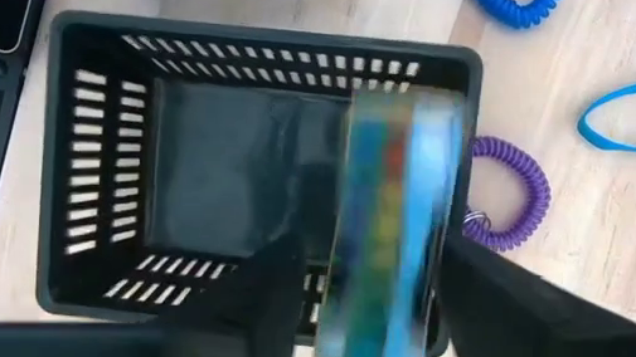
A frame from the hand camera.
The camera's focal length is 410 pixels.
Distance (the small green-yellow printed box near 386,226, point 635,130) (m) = 0.17
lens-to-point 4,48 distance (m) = 0.19
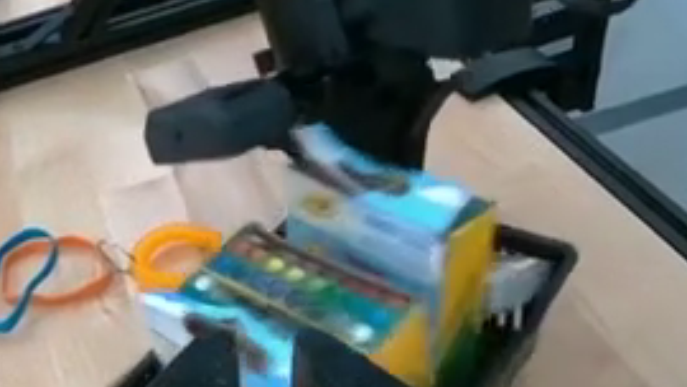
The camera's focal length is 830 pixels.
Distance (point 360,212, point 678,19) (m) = 2.08
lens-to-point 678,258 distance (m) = 0.40
